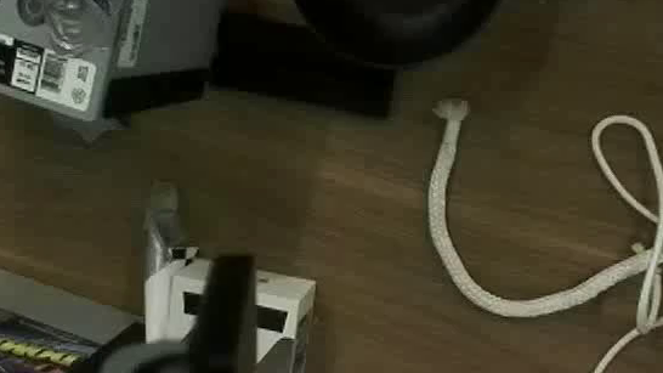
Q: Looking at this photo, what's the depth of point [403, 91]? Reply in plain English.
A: I'd estimate 0.740 metres.
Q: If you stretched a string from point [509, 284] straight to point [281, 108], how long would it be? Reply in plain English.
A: ~0.244 metres
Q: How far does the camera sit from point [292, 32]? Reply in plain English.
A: Maybe 0.747 metres.
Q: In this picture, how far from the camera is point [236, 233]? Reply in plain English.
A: Point [236, 233] sits about 0.798 metres away.
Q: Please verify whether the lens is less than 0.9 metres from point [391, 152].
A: yep
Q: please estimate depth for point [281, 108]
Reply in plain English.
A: Estimated at 0.767 metres.
